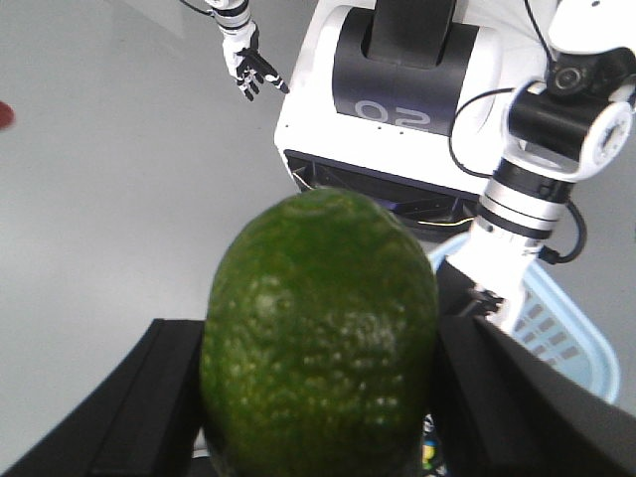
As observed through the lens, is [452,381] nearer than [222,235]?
Yes

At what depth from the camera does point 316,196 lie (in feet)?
0.362

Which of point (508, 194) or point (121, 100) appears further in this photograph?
point (121, 100)

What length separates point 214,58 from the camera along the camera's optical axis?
1331 millimetres

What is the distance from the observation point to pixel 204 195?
48.48 inches

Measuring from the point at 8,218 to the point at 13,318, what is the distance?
271 mm

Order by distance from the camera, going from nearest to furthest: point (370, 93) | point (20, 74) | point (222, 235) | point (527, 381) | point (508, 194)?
1. point (527, 381)
2. point (508, 194)
3. point (370, 93)
4. point (222, 235)
5. point (20, 74)

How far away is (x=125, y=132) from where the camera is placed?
4.306 ft

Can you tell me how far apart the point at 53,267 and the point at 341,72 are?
920mm

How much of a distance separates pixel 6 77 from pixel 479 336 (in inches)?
66.18

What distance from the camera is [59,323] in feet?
3.945

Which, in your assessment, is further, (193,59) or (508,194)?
(193,59)

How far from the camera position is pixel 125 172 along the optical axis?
128.2 cm

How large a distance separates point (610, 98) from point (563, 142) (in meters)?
0.043

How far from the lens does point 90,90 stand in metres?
1.365

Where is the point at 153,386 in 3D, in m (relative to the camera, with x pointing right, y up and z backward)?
(-0.032, -0.032, -0.094)

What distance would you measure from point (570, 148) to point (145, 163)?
1.113 meters

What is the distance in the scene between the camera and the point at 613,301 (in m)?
1.006

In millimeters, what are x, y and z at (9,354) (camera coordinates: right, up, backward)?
(-760, -328, -1202)

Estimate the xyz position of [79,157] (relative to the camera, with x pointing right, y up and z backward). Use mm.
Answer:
(-641, 173, -1315)

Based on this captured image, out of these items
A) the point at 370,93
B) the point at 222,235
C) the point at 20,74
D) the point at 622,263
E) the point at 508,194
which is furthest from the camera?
the point at 20,74

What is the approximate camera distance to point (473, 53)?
0.719 m

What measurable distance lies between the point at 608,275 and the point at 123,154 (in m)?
1.192
